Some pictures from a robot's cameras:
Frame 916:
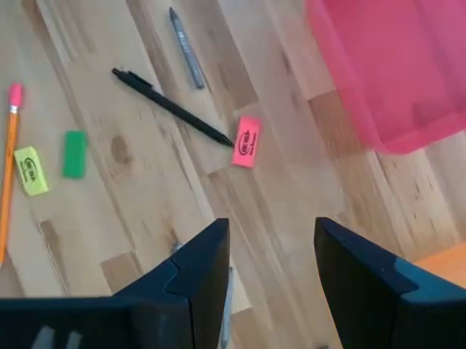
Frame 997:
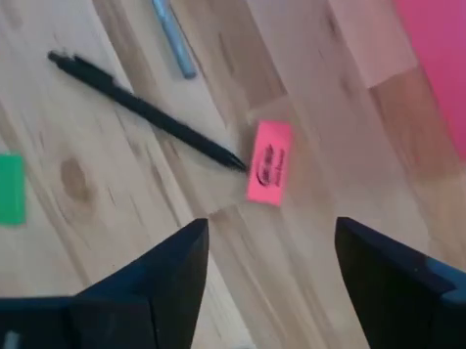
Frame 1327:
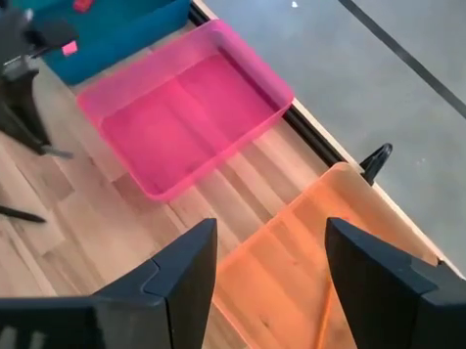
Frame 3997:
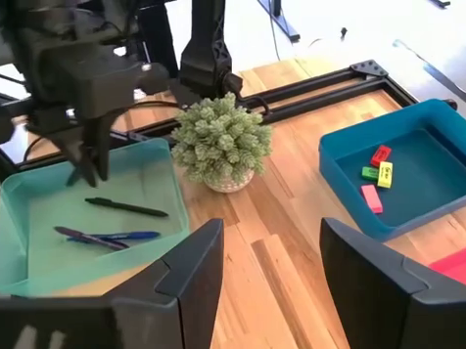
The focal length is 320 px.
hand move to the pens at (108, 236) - 220 mm left, 198 mm down, 320 mm forward
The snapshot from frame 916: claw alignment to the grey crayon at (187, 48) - 70 mm left, 65 mm up
